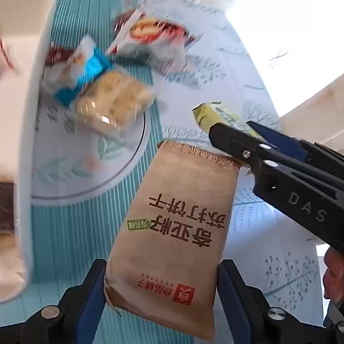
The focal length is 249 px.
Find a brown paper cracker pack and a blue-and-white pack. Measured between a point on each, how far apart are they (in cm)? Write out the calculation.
Brown paper cracker pack: pixel (178, 228), depth ≈ 12.5 cm
Blue-and-white pack: pixel (77, 71), depth ≈ 22.7 cm
Gap across the image ≈ 18.1 cm
Depth gap = 22.7 - 12.5 = 10.2 cm
Distance = sqrt(gap across the image^2 + depth gap^2) = sqrt(18.1^2 + 10.2^2) = 20.8 cm
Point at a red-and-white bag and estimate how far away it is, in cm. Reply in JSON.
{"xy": [154, 35], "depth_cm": 25.2}
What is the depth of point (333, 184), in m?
0.112
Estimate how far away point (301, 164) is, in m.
0.121
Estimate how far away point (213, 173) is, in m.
0.142
